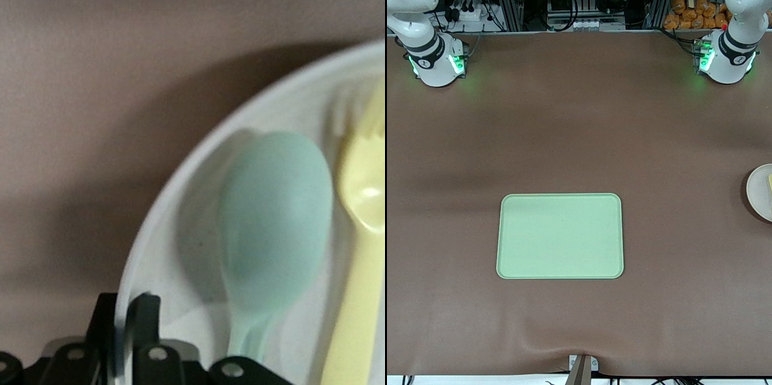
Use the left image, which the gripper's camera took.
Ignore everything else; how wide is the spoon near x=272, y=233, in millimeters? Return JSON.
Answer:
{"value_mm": 36}
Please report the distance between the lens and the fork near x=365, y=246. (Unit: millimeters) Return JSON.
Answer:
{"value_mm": 165}
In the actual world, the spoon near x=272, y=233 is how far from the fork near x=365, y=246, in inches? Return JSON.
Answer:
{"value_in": 1.8}
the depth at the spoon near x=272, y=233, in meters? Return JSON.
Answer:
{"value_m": 0.143}
